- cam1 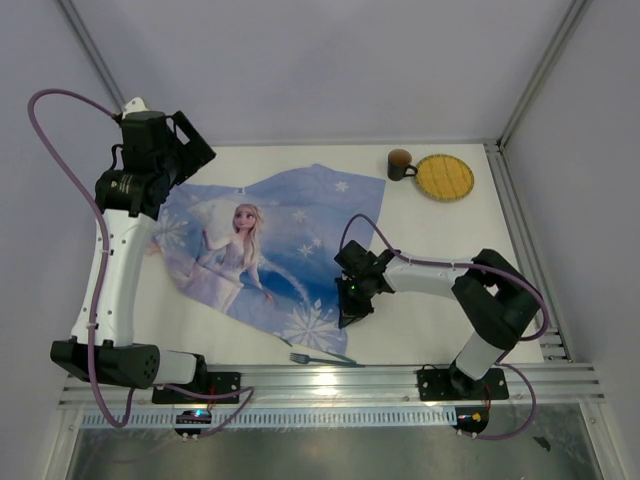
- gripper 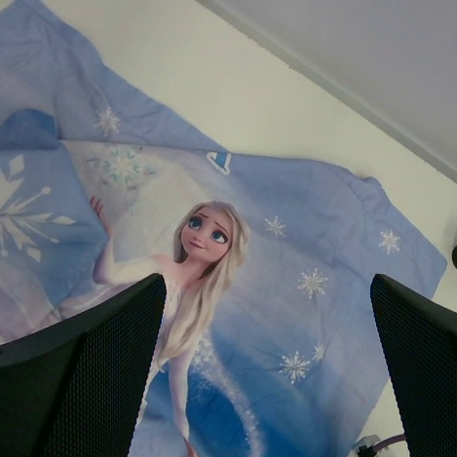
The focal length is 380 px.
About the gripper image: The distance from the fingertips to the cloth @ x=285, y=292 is 14.7 in.
